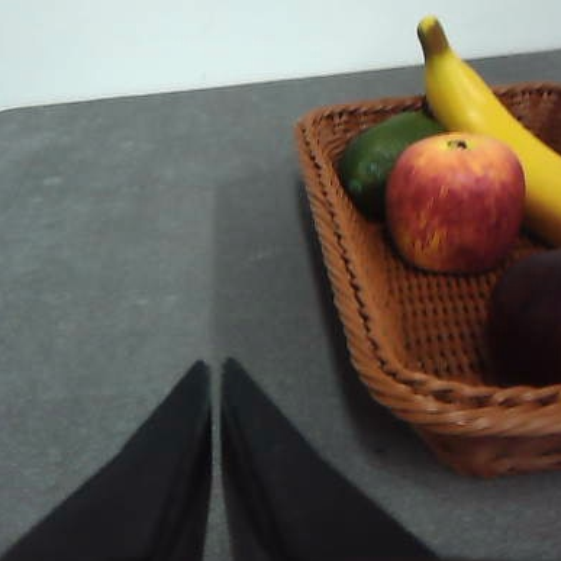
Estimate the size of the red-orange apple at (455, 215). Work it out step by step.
Actual size: about 7.3 cm
Edges: (455, 132), (455, 271)
Apparent size = 271 - 132 = 139 px
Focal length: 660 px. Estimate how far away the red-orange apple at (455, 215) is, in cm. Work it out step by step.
Distance from the camera = focal length * actual size / apparent size = 660 * 7.3 / 139 = 34.7 cm
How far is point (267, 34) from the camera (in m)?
0.708
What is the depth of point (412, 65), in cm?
72.7
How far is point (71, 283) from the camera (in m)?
0.409
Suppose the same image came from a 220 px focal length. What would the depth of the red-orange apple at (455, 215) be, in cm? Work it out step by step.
Distance from the camera = focal length * actual size / apparent size = 220 * 7.3 / 139 = 11.6 cm
